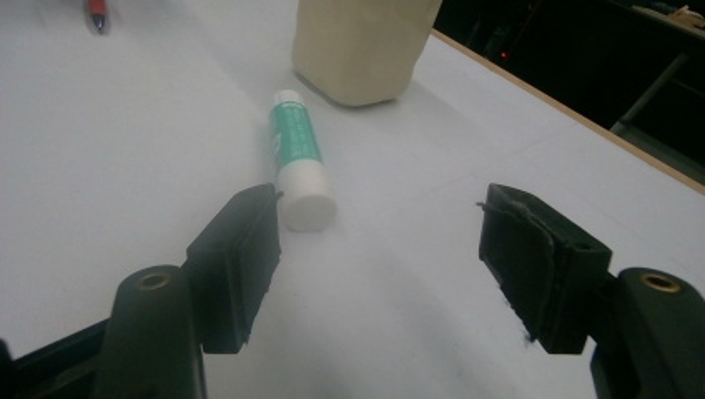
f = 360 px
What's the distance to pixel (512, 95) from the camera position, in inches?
about 15.7 in
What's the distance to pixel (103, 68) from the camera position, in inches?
about 9.2 in
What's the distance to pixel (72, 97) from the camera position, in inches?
about 8.1 in
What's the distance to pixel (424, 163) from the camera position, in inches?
about 9.8 in
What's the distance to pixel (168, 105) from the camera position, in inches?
about 8.8 in
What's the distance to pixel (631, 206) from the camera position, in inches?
about 11.1 in
